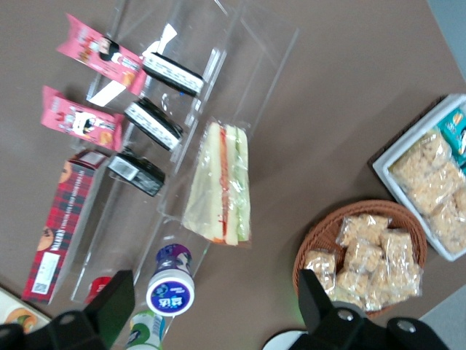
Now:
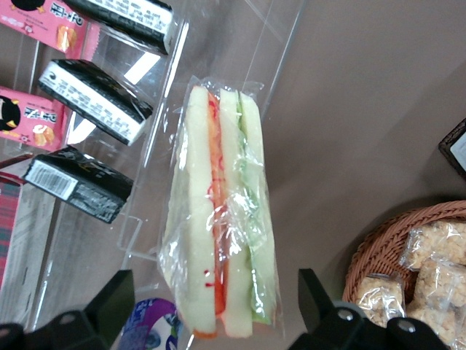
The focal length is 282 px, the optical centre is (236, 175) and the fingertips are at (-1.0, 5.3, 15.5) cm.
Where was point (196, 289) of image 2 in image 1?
[214, 221]
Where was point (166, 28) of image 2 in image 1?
[199, 89]
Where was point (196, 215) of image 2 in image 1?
[214, 191]
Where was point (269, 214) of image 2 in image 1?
[248, 194]
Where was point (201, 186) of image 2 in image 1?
[216, 177]
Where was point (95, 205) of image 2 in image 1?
[146, 185]
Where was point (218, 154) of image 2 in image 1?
[225, 162]
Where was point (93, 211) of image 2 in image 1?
[144, 188]
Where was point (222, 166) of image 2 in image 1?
[226, 168]
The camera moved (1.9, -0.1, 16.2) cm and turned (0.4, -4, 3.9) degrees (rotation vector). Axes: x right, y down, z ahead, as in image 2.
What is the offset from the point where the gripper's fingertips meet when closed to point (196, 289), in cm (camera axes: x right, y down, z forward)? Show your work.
In image 1: (214, 221)
Lens distortion: small
With the camera's turn undone = (214, 221) rotated by (-0.4, 4, -3.9) degrees = (237, 224)
Disparity in y = 224 − 289 = -65 px
Pixels from centre = 224 − 175 = 49 px
Depth = (focal length × move down − pixels from centre × move ahead) ÷ disparity = (282 × (-0.1) − 49 × 16.2) ÷ (-65) = (-28.2 − 793.8) ÷ (-65) = -822 ÷ (-65) = 12.6 cm
Right of the camera = (x − centre x) × depth ÷ focal length = (196 − 236) × 12.6 ÷ 282 = -1.8 cm
Down from the camera = (y − centre y) × depth ÷ focal length = (289 − 175) × 12.6 ÷ 282 = 5.1 cm
Offset = (right, down, depth) − fingertips = (-1.8, 5.1, 12.6) − (-1.0, 5.3, 15.5) = (-0.8, -0.2, -2.9) cm
Would the fingertips close on that exact spot? maybe
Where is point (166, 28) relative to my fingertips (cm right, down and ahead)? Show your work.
In image 1: (199, 89)
Lens distortion: small
With the camera's turn undone = (199, 89) rotated by (-0.4, 4, -3.9) degrees = (213, 94)
Disparity in y = 94 − 28 = 66 px
Pixels from centre = 94 − 175 = -81 px
Depth = (focal length × move down − pixels from centre × move ahead) ÷ disparity = (282 × (-0.1) − (-81) × 16.2) ÷ 66 = (-28.2 − (-1312.2)) ÷ 66 = 1284 ÷ 66 = 19.5 cm
Right of the camera = (x − centre x) × depth ÷ focal length = (166 − 236) × 19.5 ÷ 282 = -4.8 cm
Down from the camera = (y − centre y) × depth ÷ focal length = (28 − 175) × 19.5 ÷ 282 = -10.2 cm
Offset = (right, down, depth) − fingertips = (-4.8, -10.2, 19.5) − (-1.0, 5.3, 15.5) = (-3.8, -15.5, 4.0) cm
Would the fingertips close on that exact spot? no
